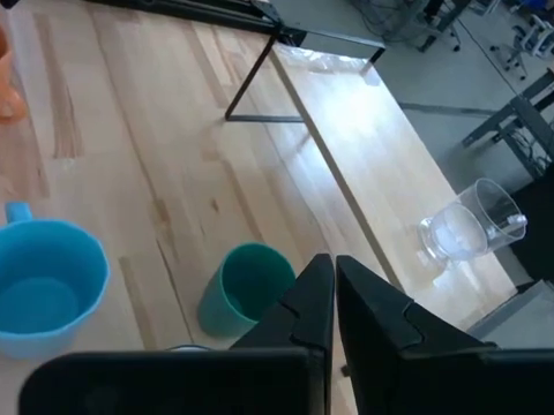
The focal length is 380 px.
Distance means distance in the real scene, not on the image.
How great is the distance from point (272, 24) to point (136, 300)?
0.61 metres

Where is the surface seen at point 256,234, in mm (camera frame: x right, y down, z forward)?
(-25, 36, 499)

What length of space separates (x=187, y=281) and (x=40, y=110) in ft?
0.85

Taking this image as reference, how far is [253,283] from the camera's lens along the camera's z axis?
403mm

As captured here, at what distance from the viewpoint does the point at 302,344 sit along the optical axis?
0.195ft

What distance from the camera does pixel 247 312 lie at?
421 mm

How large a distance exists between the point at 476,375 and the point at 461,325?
391 mm

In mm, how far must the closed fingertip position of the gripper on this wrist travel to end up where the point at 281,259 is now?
266

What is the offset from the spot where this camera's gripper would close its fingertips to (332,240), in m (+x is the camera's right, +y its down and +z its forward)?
(0.065, 0.031, 0.450)

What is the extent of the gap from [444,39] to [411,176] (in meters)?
4.28

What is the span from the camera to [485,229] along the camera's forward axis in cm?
36.7

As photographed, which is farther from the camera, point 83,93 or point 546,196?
point 546,196

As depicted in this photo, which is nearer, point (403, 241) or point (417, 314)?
point (417, 314)

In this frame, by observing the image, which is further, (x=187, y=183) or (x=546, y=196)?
(x=546, y=196)

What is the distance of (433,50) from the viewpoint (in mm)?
3638

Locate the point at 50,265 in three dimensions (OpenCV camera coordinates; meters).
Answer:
(-0.192, 0.050, 0.335)

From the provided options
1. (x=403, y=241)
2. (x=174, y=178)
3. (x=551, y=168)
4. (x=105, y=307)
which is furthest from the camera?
(x=551, y=168)

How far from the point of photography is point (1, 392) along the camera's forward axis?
1.007ft

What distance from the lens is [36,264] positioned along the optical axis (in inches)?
13.03

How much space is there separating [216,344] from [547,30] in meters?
5.64

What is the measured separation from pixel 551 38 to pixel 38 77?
5.64 meters

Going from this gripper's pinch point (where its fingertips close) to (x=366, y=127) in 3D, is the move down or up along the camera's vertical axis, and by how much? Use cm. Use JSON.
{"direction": "up", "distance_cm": 12.3}

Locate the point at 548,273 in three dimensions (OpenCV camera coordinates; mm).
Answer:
(1814, 444, 2351)

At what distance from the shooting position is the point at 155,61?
57.2 cm

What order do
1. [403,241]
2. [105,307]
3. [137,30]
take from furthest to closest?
[137,30] → [403,241] → [105,307]

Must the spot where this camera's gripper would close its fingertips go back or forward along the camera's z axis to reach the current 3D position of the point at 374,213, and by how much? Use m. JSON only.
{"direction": "forward", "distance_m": 0.294}

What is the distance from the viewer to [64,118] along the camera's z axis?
1.494 ft
